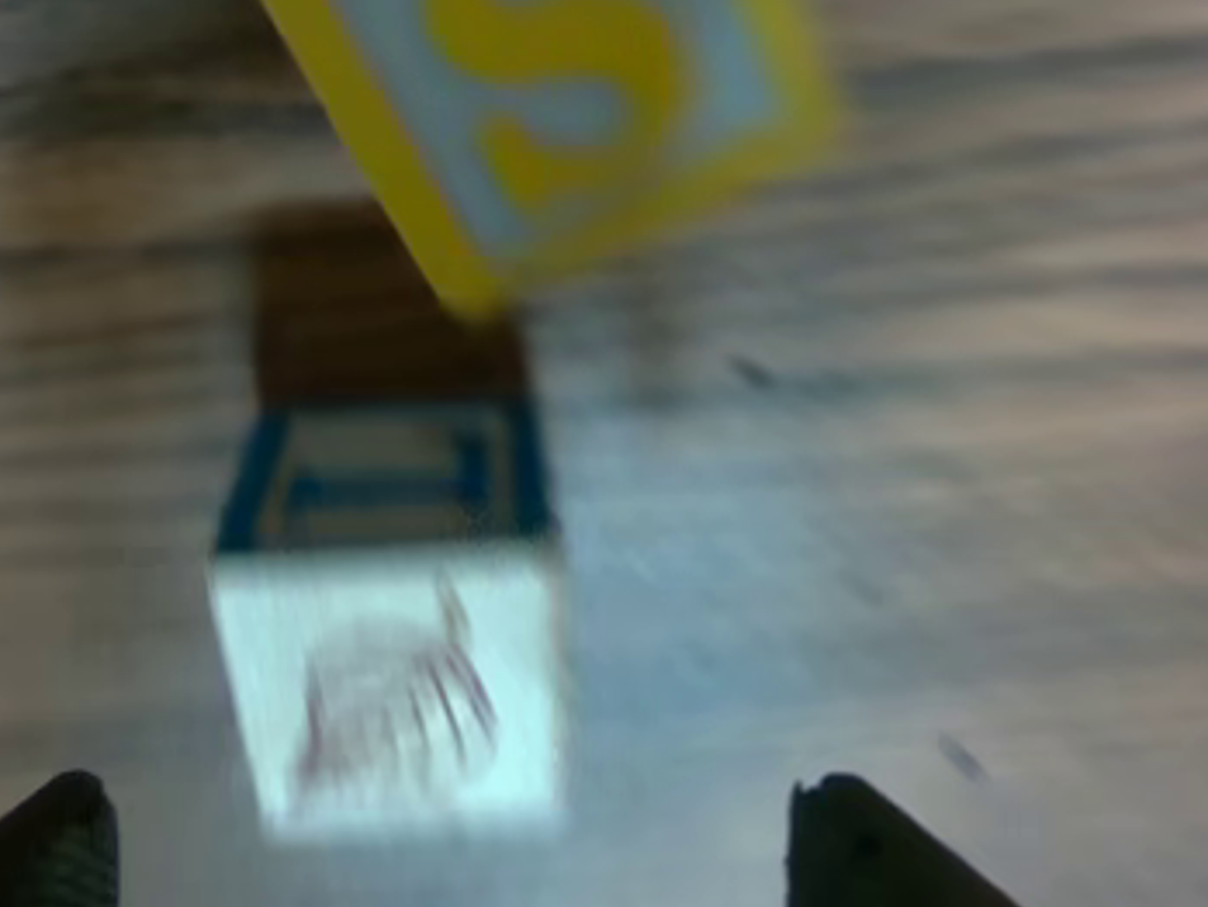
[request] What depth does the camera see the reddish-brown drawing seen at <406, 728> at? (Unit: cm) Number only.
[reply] 9.9
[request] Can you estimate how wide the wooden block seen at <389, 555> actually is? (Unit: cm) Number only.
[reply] 2.9
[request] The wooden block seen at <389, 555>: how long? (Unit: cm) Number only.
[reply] 4.2
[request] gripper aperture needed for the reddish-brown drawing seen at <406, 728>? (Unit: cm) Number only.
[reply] 1.6
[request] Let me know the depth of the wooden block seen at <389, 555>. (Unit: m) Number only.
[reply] 0.093
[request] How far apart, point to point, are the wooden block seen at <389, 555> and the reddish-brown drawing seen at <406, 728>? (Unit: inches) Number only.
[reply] 0.7
